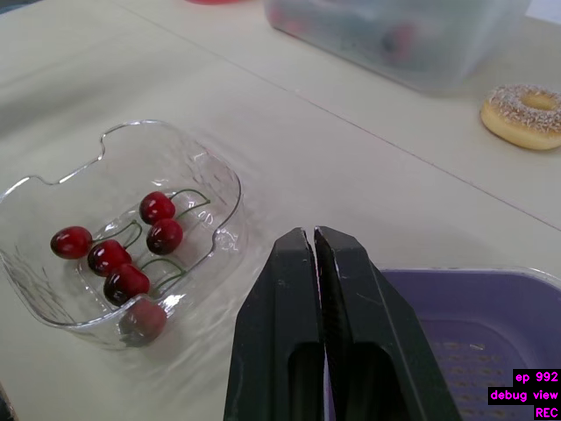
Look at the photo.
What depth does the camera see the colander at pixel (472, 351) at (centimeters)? Roughly 22.2 cm
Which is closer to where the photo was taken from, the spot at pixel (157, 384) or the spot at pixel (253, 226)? The spot at pixel (157, 384)
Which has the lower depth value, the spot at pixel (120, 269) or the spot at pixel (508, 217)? The spot at pixel (120, 269)
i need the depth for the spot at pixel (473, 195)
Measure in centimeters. Roughly 32.4 cm
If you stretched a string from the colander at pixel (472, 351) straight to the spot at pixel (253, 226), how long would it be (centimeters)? Roughly 19.0 cm
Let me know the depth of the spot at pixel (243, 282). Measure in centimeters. Roughly 27.7 cm
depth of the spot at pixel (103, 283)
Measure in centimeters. Roughly 26.4 cm
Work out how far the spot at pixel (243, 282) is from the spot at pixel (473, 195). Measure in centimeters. Roughly 23.1 cm
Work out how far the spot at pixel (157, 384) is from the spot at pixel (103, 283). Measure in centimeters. Roughly 8.7 cm
